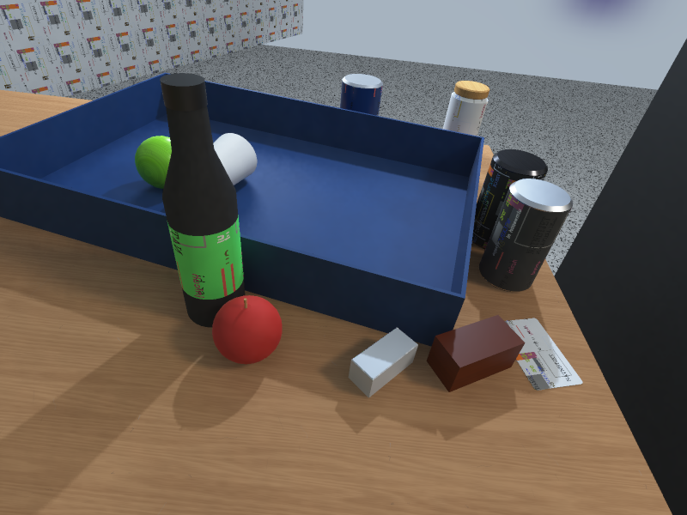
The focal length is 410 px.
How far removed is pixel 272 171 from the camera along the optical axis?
26.36 inches

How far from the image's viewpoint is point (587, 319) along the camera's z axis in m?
0.898

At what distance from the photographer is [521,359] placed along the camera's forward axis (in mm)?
418

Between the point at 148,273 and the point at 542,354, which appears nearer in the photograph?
the point at 542,354

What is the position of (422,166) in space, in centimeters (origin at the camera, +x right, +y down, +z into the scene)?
(14.1, -16.1, 73.0)

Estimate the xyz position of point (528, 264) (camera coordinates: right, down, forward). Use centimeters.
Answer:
(20.9, 0.8, 46.5)

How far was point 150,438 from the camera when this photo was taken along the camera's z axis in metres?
0.324

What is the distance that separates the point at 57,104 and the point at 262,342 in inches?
30.11

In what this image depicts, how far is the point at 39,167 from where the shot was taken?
1.921ft

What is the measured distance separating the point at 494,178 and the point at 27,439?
525mm

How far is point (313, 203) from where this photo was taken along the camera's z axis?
1.983 ft

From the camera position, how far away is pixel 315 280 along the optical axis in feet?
1.363

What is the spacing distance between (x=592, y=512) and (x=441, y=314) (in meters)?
0.186

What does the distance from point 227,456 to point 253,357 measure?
0.079 meters

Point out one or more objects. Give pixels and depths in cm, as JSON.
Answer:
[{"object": "card", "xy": [542, 357], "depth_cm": 42.2}, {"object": "jar", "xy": [466, 107], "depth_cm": 72.5}, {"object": "can", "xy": [524, 233], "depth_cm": 44.2}, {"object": "bottle", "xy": [199, 203], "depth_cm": 32.6}]

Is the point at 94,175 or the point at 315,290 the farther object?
the point at 94,175

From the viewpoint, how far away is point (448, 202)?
64.3 centimetres

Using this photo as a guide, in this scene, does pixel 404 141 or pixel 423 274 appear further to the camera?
pixel 404 141
